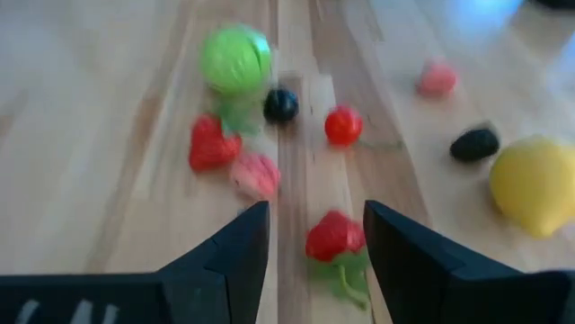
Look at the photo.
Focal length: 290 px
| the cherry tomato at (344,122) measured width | 2.4 cm |
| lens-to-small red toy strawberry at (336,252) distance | 12.9 cm |
